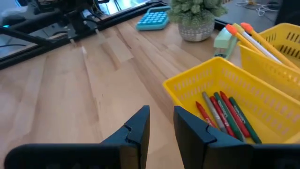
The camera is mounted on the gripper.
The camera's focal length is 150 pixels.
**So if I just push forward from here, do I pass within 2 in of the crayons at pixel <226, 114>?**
Nope.

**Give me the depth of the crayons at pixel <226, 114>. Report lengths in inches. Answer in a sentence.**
In camera coordinates, the crayons at pixel <226, 114> have a depth of 9.0 in.

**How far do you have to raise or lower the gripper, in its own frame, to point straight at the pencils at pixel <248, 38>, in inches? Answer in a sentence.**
The gripper's vertical error to the pencils at pixel <248, 38>, expressed in its own frame, is 1.6 in up.

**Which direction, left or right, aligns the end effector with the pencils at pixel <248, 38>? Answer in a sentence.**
To line up with the pencils at pixel <248, 38>, the gripper must shift right.

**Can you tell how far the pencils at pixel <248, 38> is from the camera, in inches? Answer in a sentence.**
In this image, the depth of the pencils at pixel <248, 38> is roughly 10.6 in.

